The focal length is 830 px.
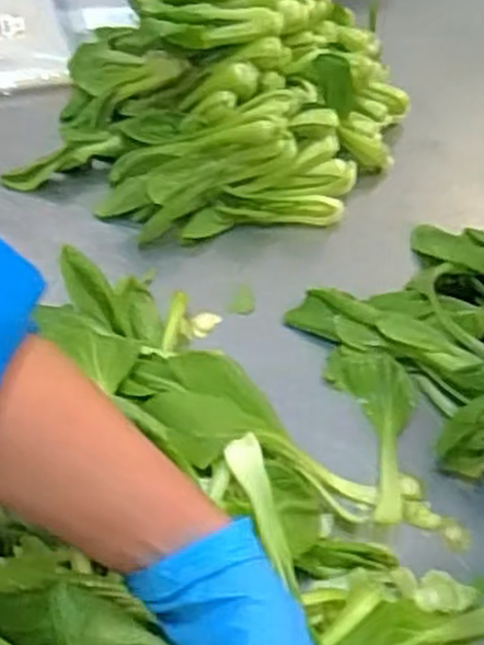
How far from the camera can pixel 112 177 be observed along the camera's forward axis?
824 millimetres

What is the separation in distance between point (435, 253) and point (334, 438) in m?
0.232

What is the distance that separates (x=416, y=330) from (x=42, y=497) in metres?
0.409

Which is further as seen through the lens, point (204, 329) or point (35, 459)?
point (204, 329)

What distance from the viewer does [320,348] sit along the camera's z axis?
0.710m

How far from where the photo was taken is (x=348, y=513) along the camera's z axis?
61.0cm

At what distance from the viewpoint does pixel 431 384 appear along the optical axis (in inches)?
27.25

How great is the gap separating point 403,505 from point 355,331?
0.154m

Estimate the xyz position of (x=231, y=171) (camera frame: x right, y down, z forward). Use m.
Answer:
(-0.011, -0.147, 0.806)

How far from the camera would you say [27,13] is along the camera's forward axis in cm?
105.7

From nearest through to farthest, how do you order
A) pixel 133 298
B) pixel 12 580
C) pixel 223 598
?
pixel 223 598, pixel 12 580, pixel 133 298

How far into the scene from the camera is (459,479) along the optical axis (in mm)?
643

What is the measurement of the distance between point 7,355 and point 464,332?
44.4 cm

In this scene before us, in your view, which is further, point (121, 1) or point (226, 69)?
point (121, 1)

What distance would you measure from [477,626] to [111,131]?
1.919ft

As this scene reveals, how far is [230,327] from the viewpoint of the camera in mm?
725

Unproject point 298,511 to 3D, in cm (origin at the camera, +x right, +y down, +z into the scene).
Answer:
(3.7, 12.7, 56.4)

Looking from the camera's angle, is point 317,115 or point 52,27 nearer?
point 317,115

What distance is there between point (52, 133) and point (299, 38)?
0.941 ft

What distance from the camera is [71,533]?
1.290ft

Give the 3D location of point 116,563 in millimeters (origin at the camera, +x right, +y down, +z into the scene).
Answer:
(-60, 114, 394)

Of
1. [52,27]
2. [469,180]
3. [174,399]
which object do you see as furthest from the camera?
[52,27]

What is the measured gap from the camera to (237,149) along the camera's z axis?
0.798 m
